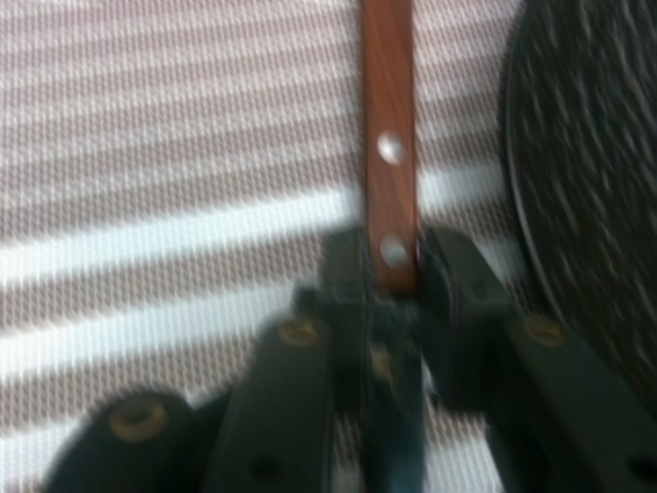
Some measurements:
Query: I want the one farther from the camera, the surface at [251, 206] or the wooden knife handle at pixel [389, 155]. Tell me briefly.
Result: The surface at [251, 206], by depth.
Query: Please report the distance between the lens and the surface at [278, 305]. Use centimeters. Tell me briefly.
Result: Close to 11.1 cm.
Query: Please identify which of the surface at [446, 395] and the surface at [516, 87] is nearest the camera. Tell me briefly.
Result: Going with the surface at [446, 395].
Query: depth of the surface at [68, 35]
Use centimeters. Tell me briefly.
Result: 13.8 cm or so.
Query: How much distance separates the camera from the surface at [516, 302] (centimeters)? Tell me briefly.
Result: Depth: 11.0 cm.
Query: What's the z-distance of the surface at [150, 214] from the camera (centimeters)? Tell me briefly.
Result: Estimated at 11.9 cm.
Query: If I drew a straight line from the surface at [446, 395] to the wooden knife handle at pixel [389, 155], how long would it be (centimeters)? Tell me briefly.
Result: approx 5.1 cm
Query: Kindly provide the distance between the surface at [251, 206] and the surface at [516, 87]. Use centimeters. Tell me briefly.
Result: Just about 7.3 cm.
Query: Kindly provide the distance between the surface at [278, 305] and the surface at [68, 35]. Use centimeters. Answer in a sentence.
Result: It comes to 10.6 cm.
